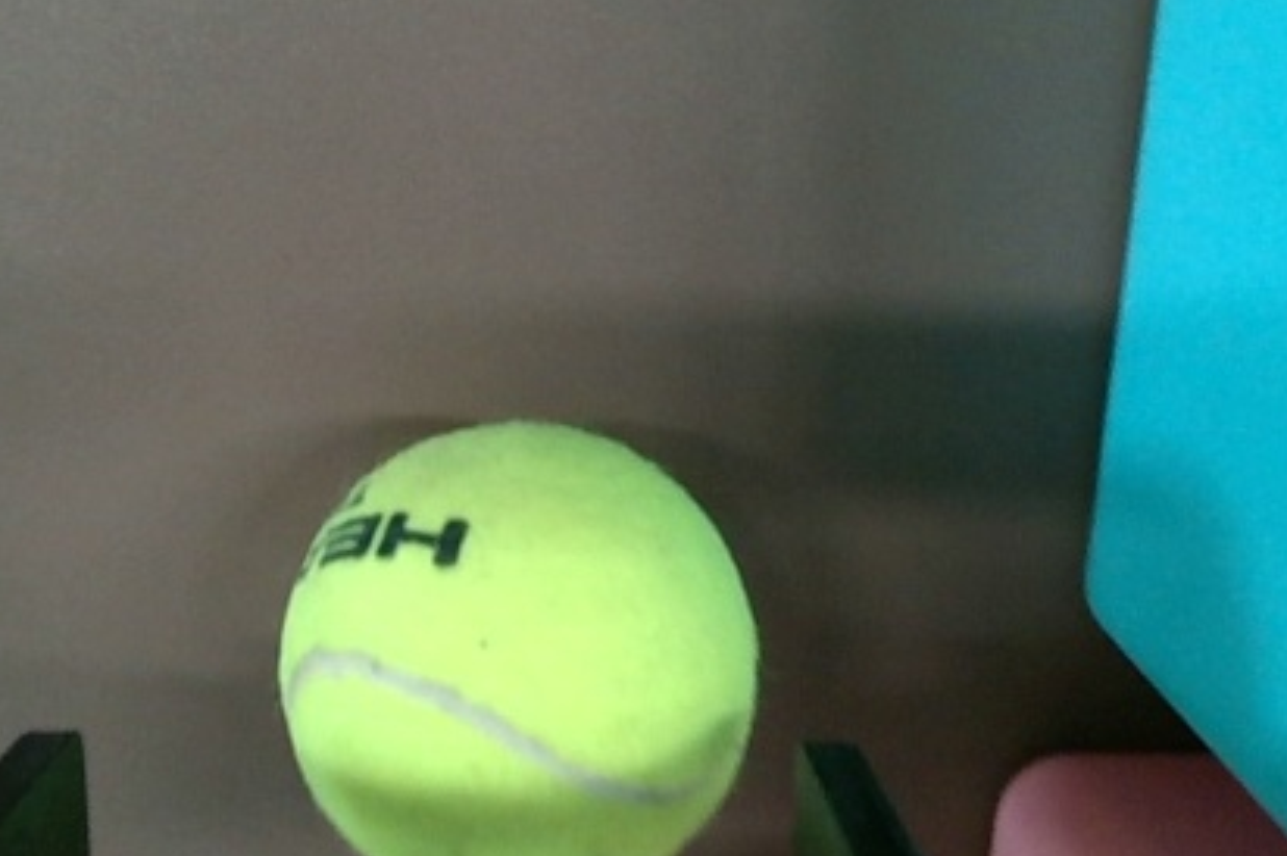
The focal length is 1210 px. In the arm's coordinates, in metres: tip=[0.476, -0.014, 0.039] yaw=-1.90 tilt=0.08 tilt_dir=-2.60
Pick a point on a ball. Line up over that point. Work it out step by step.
Ball: pixel (520, 666)
Spot straight below the gripper: (450, 769)
Error right in the picture ≈ 0.009 m
Error up in the picture ≈ 0.022 m
Picture right, in the arm's axes = (cos(yaw), sin(yaw)) = (cos(-1.90), sin(-1.90)) = (-0.323, -0.946)
Picture up, in the arm's axes = (-sin(yaw), cos(yaw)) = (0.946, -0.323)
Move = error right × picture right + error up × picture up = 0.009 × (-0.323, -0.946) + 0.022 × (0.946, -0.323) = (0.018, -0.016) m
Goal = tip + move = (0.476, -0.014) + (0.018, -0.016) = (0.494, -0.030) m
Distance to move = √(0.018² + (-0.016)²) = 0.024 m
Already lined up (within 0.02 m)? 0.024 ≥ 0.02, so no
